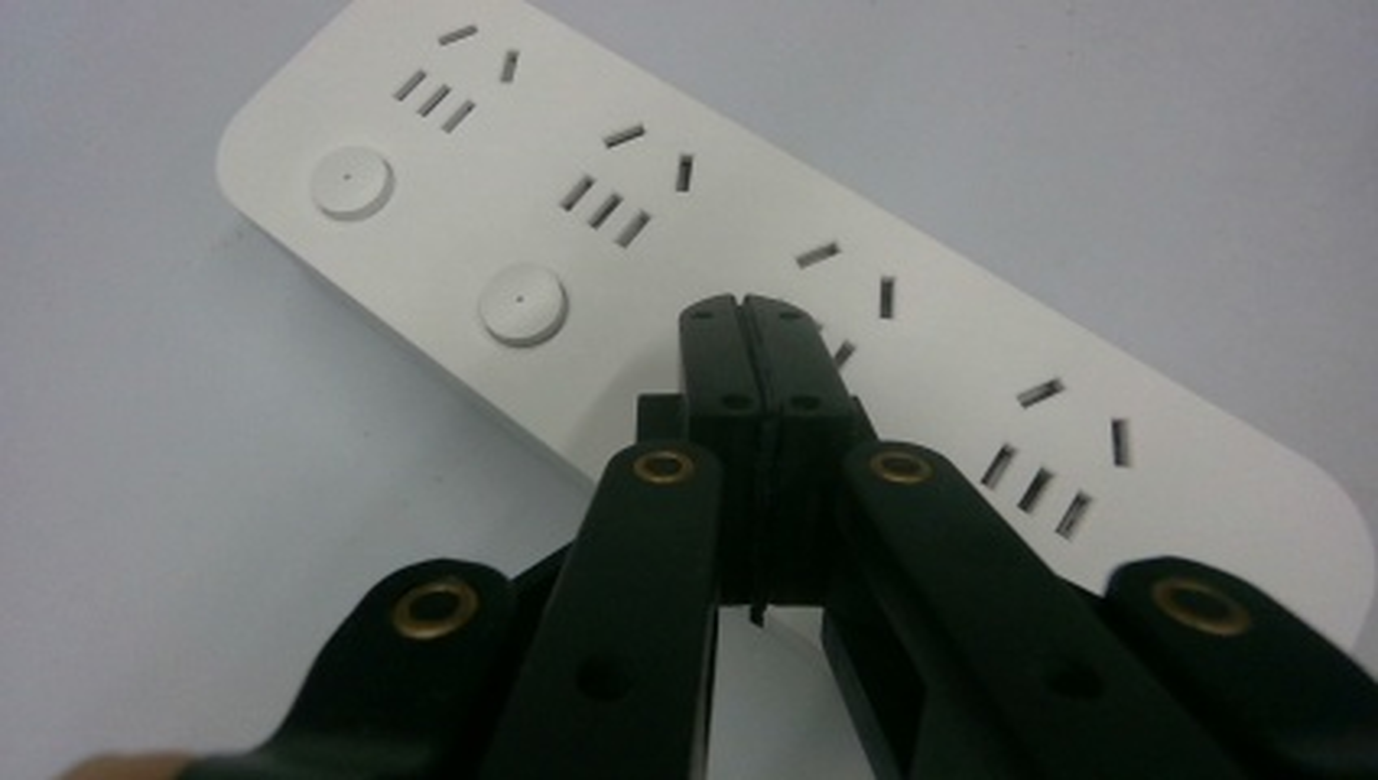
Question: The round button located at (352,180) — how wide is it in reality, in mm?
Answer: 15 mm.

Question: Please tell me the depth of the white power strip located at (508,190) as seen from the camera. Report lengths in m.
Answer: 0.127 m.

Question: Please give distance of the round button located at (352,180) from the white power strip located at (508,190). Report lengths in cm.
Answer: 2.9 cm.

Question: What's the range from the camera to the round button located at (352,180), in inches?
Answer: 5.0 in.

